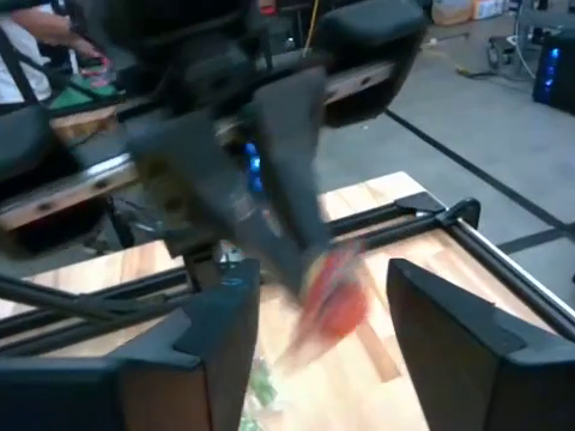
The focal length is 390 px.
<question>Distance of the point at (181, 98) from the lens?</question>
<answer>5.6 in</answer>
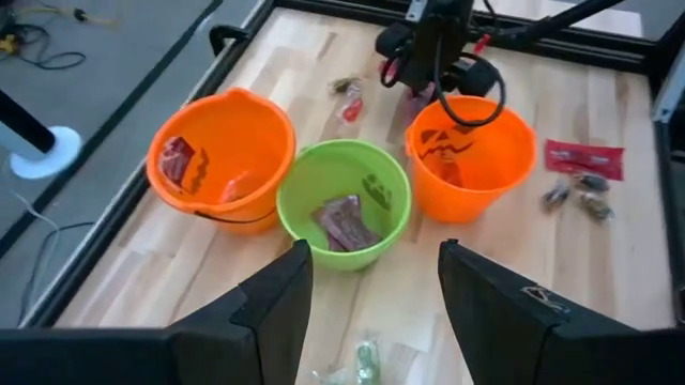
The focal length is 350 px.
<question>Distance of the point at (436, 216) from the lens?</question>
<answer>18.9 in</answer>
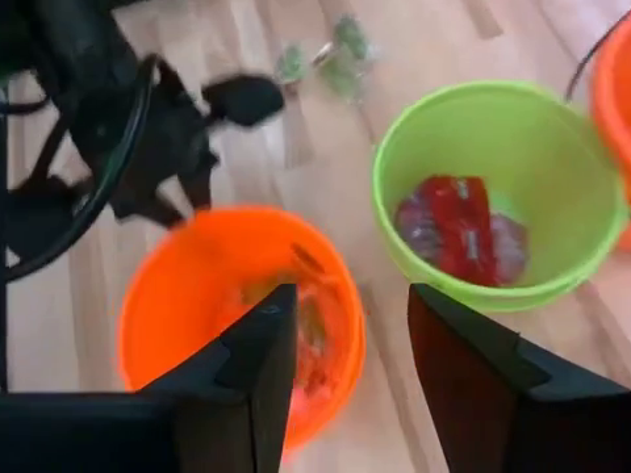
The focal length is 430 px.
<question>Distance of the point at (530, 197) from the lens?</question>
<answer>13.4 in</answer>
